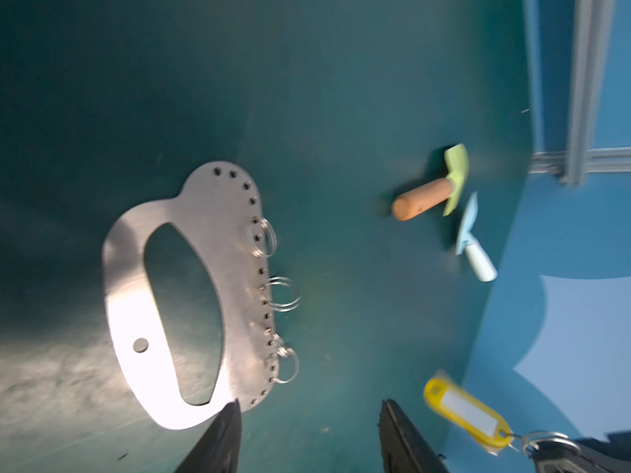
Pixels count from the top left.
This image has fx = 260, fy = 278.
How far is point column 238, row 233 from where the picture was taken (millimeters)? Just the number.
148
How far is the felt table mat at pixel column 59, row 123 from where the picture was taken (millimeters)? Just the number.
96
How far is point column 258, row 431 from where the picture was taken (millimeters)? Just the number.
180
How far is the flat oval metal plate at pixel column 129, row 311 from where the picture was taken (millimeters)? Just the number.
116
How far is point column 314, row 190 from where the picture was taken (millimeters)? Just the number.
184
How far is point column 343, row 405 from where the picture was taken (millimeters)? Just the number.
253
